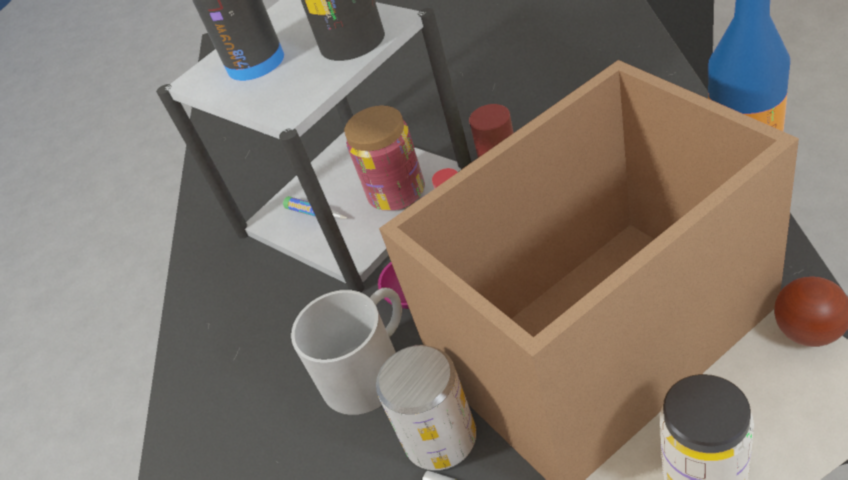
lens-to-ball at (812,311) distance: 74 cm
the spot at pixel (343,353) distance from viewpoint: 90 cm
viewer distance to the jar at (706,430): 63 cm
3D dist the can at (427,407) to the spot at pixel (822,2): 235 cm
depth to the can at (427,407): 70 cm
the spot at pixel (626,375) distance to camera: 69 cm
the spot at pixel (822,2) behind the spot at pixel (690,304) (depth): 180 cm
